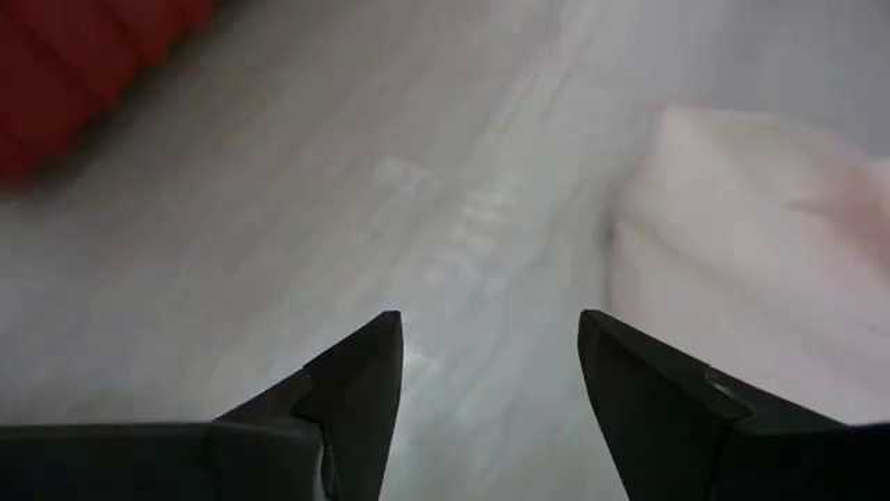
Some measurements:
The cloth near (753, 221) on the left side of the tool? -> no
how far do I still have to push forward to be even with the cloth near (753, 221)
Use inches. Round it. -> approximately 5 inches
